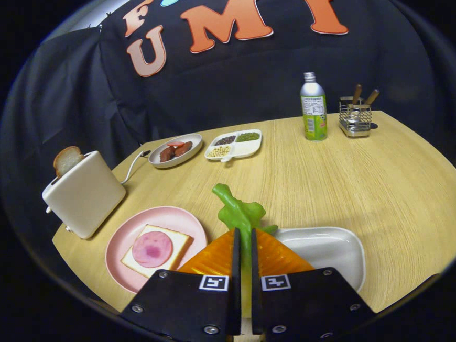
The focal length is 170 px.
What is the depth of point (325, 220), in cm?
21.0
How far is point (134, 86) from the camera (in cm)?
78.1
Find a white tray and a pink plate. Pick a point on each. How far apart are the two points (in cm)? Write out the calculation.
White tray: pixel (242, 149), depth ≈ 44.3 cm
Pink plate: pixel (168, 217), depth ≈ 26.3 cm
Offset across the image ≈ 19.4 cm
Depth offset = 44.3 - 26.3 = 18.0 cm
Total distance = sqrt(offset across the image^2 + depth offset^2) = sqrt(19.4^2 + 18.0^2) = 26.5 cm
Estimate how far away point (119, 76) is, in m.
0.739
